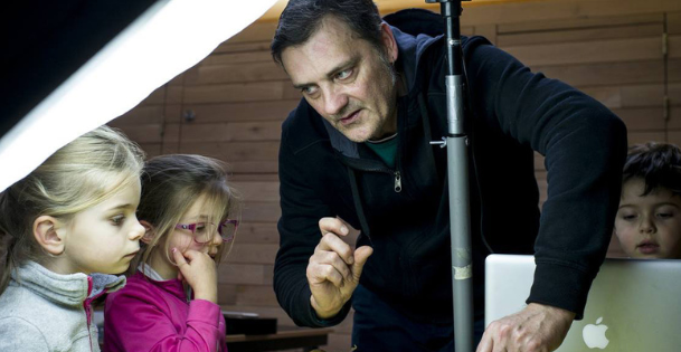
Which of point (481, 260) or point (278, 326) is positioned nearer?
point (481, 260)

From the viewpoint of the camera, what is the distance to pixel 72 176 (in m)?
1.28

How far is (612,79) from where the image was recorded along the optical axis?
3962 mm

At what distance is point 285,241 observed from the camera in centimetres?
174

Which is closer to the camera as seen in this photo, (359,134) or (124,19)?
(124,19)

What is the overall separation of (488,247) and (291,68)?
0.50 metres

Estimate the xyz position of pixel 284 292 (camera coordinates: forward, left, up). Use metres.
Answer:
(1.59, 0.11, -0.23)

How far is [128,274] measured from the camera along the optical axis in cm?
165

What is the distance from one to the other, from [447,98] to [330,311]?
52cm

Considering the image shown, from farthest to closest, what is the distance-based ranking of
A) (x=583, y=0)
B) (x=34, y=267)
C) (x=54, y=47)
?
1. (x=583, y=0)
2. (x=34, y=267)
3. (x=54, y=47)

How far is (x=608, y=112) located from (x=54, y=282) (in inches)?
35.3

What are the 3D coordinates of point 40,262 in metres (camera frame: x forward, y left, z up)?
(1.29, 0.50, -0.14)

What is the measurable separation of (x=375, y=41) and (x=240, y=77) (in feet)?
10.5

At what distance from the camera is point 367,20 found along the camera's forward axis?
1.54 m

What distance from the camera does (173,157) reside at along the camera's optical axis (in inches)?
69.2

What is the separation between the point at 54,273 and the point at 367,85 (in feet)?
2.16

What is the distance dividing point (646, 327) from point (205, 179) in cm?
96

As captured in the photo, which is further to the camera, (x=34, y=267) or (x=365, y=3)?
(x=365, y=3)

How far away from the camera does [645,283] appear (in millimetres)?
1032

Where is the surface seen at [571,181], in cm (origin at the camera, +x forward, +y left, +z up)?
(114, -33, -1)

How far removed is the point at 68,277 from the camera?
3.90 feet

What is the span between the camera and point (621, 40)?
13.0ft

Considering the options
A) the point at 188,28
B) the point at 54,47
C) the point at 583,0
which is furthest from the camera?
the point at 583,0
